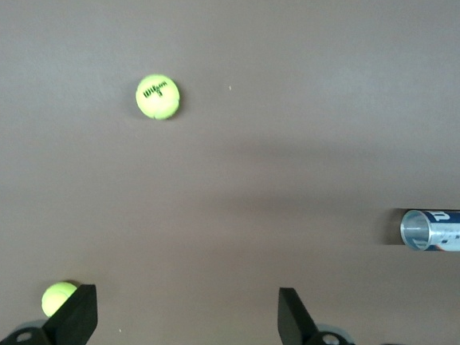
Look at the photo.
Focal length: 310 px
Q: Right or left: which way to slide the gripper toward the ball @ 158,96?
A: left
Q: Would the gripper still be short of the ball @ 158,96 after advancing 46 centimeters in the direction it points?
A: No.
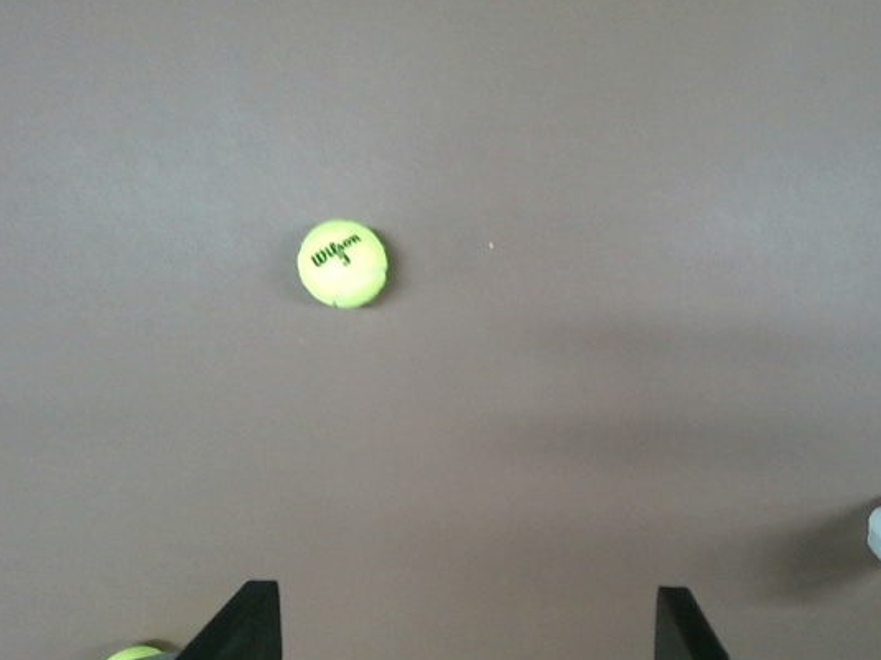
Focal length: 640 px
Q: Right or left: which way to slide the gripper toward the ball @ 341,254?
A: left
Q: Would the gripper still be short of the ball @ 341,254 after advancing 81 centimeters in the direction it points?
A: No.
